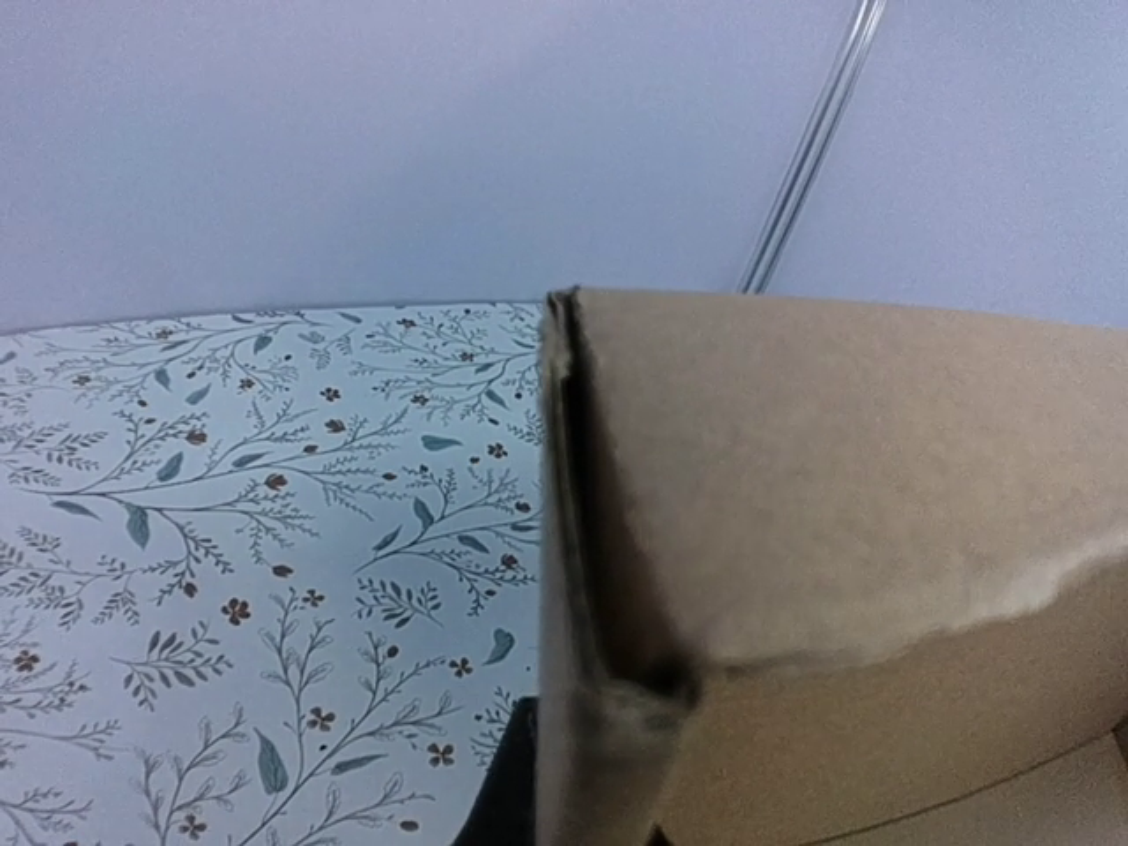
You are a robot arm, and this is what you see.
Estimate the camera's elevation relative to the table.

Around 29.6 cm

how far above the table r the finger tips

Around 20.4 cm

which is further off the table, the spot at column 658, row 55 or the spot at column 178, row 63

The spot at column 658, row 55

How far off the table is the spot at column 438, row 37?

Around 27.4 cm

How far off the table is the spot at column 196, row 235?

Around 7.8 cm

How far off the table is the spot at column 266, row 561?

Around 0.0 cm

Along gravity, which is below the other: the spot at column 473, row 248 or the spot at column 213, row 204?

The spot at column 473, row 248

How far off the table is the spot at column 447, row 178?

Around 14.0 cm

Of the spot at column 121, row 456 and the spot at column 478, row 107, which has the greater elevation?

The spot at column 478, row 107

